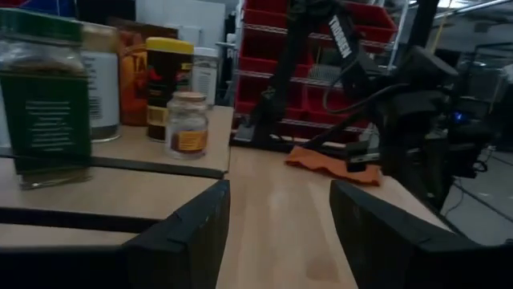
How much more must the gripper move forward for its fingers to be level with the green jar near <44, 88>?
Approximately 6.5 cm.
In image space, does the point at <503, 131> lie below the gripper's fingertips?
No.
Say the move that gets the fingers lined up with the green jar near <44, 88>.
Left by 14.3 cm, up by 3.5 cm.
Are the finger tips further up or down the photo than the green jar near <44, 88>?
Down.
